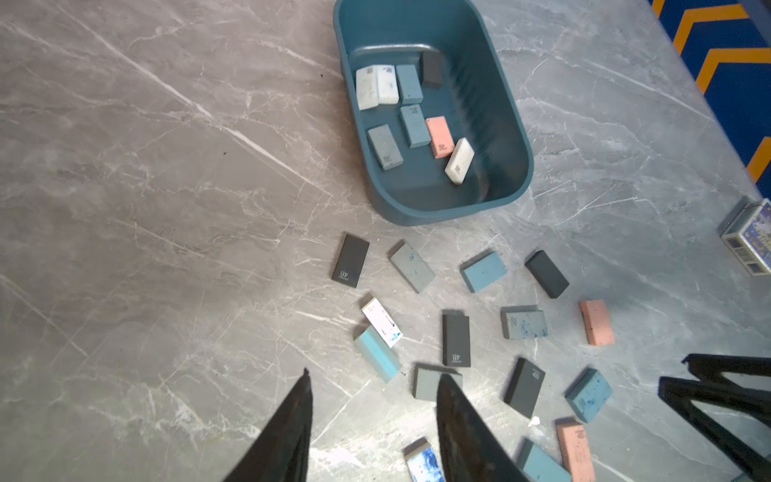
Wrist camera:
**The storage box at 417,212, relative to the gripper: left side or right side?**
Right

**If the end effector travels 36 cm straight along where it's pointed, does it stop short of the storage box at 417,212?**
No

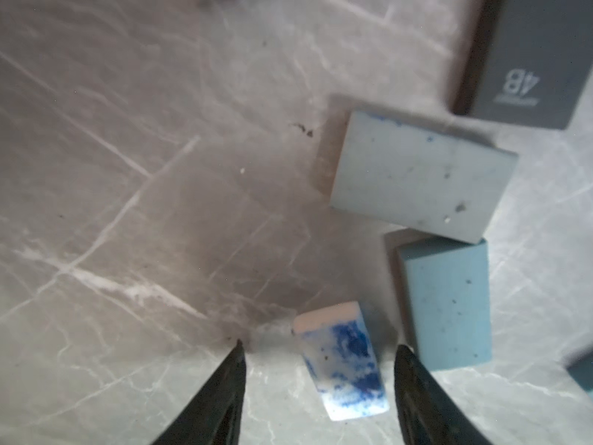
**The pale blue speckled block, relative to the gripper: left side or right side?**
Right

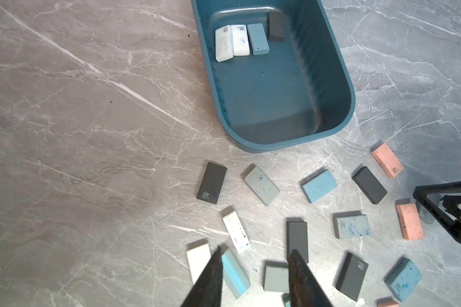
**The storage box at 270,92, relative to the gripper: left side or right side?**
Right

